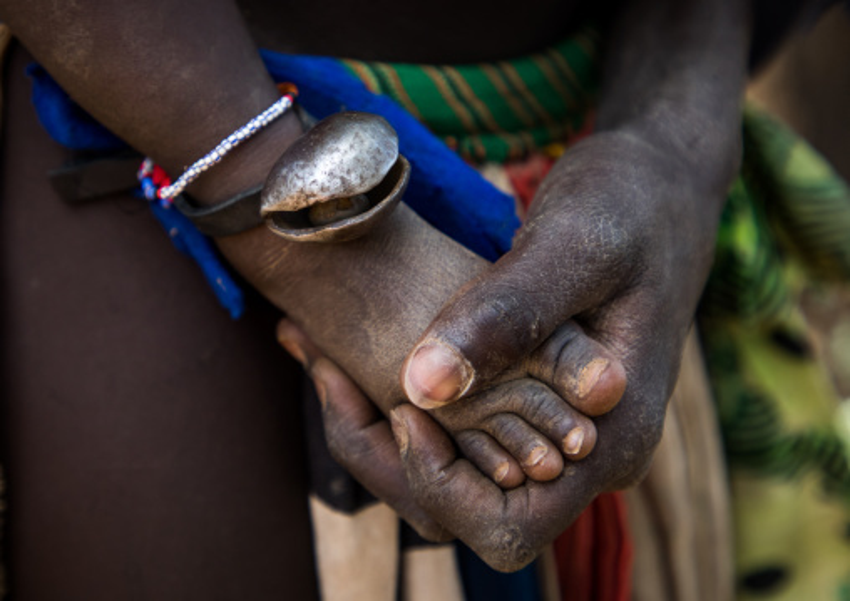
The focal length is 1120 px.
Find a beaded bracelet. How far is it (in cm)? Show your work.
Position in the image: (226, 146)
Edges: (159, 198), (296, 92)
Size in the image = sqrt((296 - 159)^2 + (198 - 92)^2) = 173 px
Physical size ≈ 5.1 cm
Distance from the camera = focal length * physical size / size in the image = 1120 * 5.1 / 173 = 33.0 cm
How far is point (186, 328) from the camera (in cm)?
37.5
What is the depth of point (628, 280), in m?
0.34
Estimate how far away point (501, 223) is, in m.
0.36
